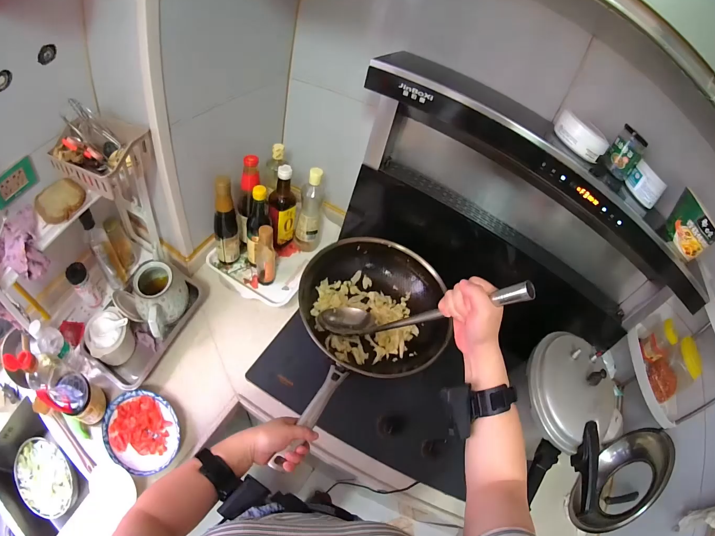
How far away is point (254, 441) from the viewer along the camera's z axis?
37.3 cm

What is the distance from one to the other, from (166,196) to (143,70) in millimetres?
288

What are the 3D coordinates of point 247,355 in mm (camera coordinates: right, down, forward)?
(-239, 194, 663)

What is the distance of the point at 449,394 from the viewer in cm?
35.6

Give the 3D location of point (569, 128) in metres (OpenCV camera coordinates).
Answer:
(0.367, -0.236, 0.426)

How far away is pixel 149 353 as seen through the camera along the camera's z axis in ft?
1.972

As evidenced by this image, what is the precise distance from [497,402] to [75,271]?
2.933 ft

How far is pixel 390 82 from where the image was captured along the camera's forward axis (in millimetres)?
474

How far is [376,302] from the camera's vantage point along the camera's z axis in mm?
746

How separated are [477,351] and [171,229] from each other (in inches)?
27.29

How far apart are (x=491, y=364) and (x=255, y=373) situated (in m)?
0.487

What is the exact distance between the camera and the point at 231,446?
0.361 meters

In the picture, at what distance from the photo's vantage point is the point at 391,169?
722 millimetres

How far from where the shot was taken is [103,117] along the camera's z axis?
1.500ft

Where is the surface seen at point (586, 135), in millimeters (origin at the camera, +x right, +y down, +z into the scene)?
(395, -225, 412)

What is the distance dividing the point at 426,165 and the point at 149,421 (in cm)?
225.3

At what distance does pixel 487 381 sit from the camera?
36.5cm
